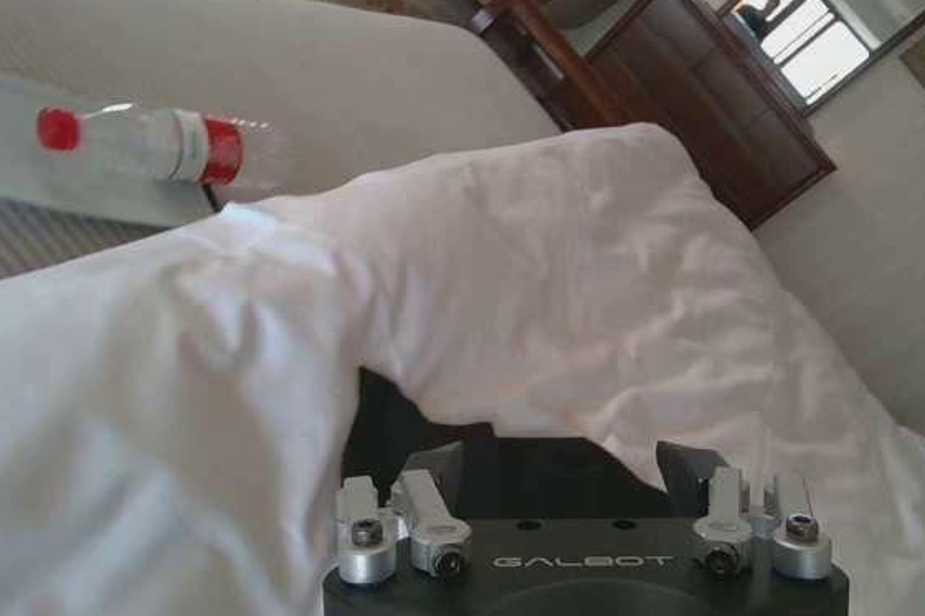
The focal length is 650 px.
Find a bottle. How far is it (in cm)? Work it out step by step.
Pixel: (164, 144)
Edge pixels: (158, 179), (165, 108)
Apparent size = sqrt((165 - 158)^2 + (179 - 108)^2) = 71 px
Physical size: about 6.1 cm
Depth = focal length * physical size / apparent size = 650 * 6.1 / 71 = 55.8 cm
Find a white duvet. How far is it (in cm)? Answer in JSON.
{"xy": [560, 284], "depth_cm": 65.1}
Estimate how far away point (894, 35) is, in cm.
300.7
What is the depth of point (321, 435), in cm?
32.7
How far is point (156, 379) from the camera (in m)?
0.26
